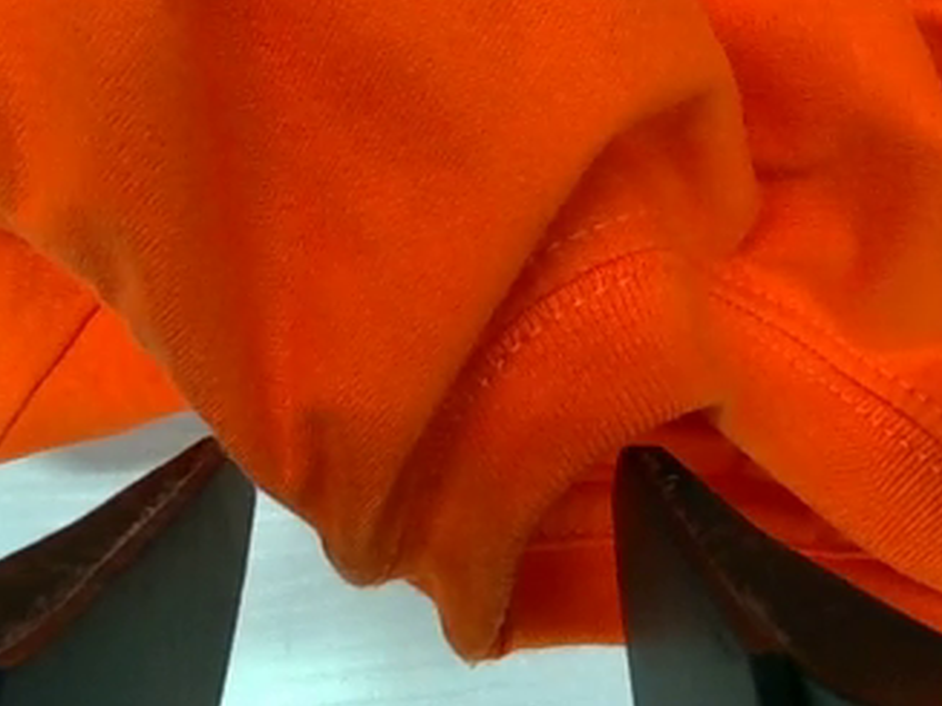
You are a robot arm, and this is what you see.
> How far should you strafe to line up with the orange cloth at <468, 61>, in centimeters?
right by 0.6
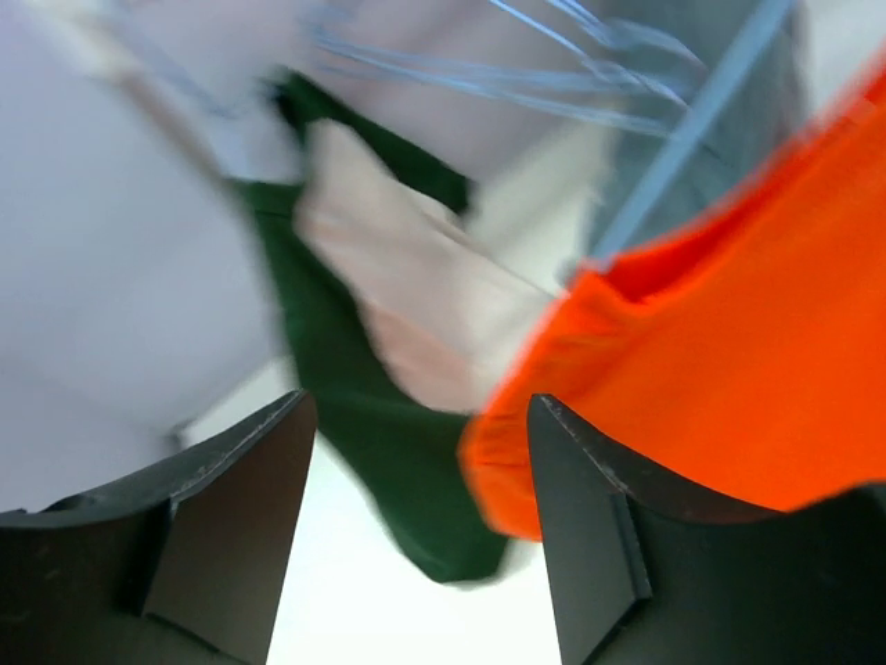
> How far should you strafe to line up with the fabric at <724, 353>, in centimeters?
right by 13.1
